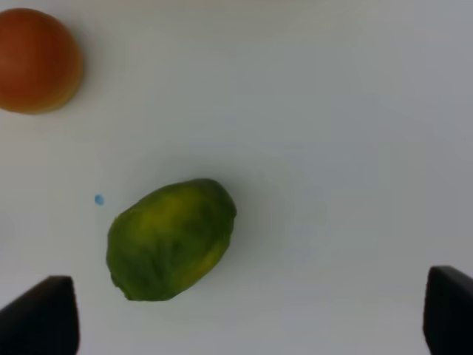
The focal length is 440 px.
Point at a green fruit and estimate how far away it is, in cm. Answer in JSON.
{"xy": [171, 238], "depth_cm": 25.2}
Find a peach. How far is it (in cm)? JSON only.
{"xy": [35, 61], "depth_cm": 27.7}
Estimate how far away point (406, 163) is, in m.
0.321
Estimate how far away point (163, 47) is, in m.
0.331
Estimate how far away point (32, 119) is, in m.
0.321
